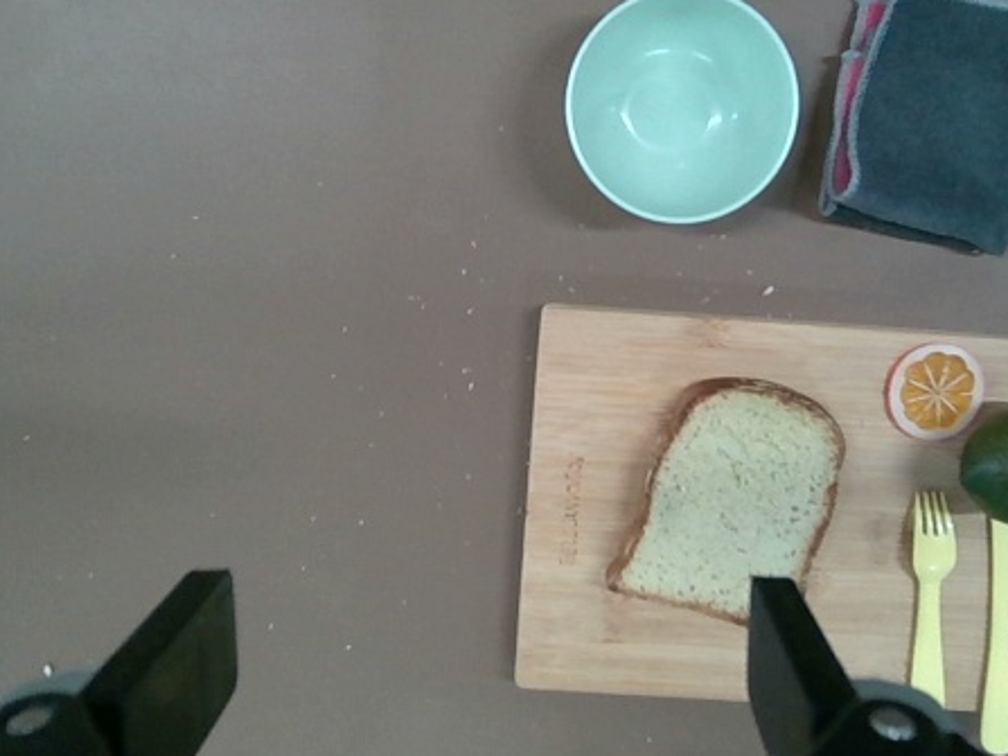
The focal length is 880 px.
Input: open gripper how much for the bread slice @ [740, 490]?
Output: 107 millimeters
Input: How far into the scene is the bread slice @ [740, 490], counting from the camera?
Output: 508 millimeters
Input: distance from the bread slice @ [740, 490] to the cutting board @ [614, 366]?
Output: 104 millimeters
